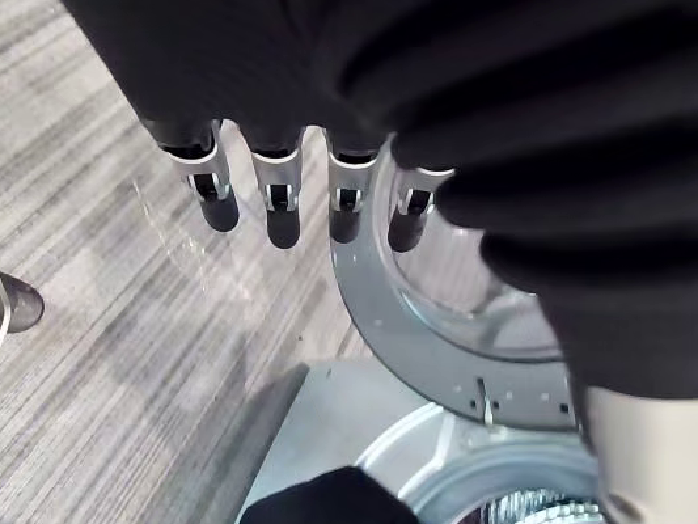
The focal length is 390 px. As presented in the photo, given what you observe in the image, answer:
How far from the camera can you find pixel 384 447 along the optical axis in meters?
0.470

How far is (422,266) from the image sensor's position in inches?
18.03

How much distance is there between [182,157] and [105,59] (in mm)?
49

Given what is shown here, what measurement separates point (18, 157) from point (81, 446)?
1.138 ft

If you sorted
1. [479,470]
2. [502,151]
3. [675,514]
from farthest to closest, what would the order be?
[479,470]
[675,514]
[502,151]

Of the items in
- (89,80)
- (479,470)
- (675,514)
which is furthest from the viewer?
(89,80)

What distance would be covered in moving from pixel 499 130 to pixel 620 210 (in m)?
0.018

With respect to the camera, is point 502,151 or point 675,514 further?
point 675,514

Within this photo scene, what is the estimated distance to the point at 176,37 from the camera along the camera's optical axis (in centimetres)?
6.6

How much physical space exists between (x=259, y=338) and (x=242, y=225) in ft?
0.635

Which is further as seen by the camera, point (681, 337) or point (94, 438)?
point (94, 438)

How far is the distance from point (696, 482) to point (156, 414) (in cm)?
58.6

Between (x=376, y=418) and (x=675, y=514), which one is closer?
(x=675, y=514)

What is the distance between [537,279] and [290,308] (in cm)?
68.1

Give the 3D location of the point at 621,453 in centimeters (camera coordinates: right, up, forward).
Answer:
(5.4, -3.8, 7.4)

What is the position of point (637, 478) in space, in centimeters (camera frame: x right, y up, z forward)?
(5.8, -4.4, 7.5)

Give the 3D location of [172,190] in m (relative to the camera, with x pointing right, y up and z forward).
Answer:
(-0.263, 0.105, 0.604)

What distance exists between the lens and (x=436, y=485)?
1.385ft

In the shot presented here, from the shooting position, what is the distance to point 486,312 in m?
0.427

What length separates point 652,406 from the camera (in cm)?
6.6

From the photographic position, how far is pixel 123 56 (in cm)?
7.0

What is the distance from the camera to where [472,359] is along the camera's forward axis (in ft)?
1.453

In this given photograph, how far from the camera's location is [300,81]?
0.071m
